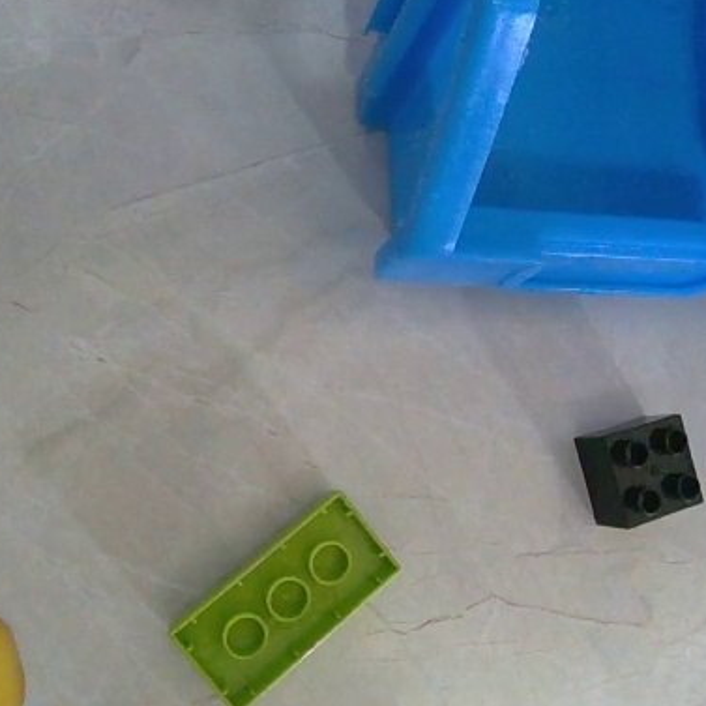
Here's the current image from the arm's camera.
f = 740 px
Sweeping sideways from the photo's centre, which direction gets you to the black cube near (641, 469) before you hit the edge, right or left?
right
To shove the black cube near (641, 469) toward the middle of the image, which side of it do you press on, right or left?
right
